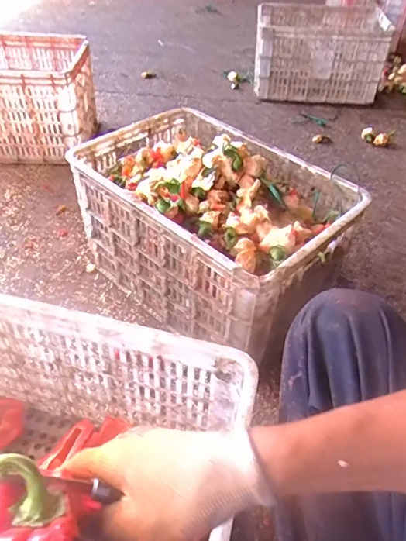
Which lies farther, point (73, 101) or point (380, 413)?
point (73, 101)

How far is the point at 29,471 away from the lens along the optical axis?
27.7 centimetres

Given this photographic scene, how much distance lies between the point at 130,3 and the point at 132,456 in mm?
2244

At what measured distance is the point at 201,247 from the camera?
2.244 ft

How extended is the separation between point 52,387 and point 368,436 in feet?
1.759

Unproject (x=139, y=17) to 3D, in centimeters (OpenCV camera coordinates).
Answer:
(-28.7, -113.4, 193.7)

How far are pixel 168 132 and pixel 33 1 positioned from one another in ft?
5.669

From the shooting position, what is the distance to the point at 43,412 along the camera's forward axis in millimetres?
730

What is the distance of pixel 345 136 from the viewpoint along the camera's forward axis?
1.194 metres

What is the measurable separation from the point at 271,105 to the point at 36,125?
69.5 centimetres

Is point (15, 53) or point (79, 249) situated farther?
point (15, 53)

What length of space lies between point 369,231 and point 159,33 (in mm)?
1269

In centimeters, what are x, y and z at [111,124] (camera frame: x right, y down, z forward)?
(-28.9, -46.4, 137.4)

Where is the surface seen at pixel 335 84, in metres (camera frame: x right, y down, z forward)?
(0.383, -0.538, 1.247)

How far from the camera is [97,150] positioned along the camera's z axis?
877 mm

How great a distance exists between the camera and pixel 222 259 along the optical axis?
66.2 cm

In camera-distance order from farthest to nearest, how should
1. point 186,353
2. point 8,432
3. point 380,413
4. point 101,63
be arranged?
point 101,63 > point 8,432 > point 186,353 > point 380,413

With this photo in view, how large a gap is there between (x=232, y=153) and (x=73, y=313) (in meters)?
0.389

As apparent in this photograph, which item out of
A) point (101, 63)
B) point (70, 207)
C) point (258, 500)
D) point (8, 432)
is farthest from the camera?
point (101, 63)

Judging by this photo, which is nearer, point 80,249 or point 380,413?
point 380,413

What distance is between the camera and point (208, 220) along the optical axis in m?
0.750

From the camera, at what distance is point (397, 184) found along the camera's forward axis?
3.649 ft

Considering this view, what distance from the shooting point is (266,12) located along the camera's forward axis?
1340 millimetres
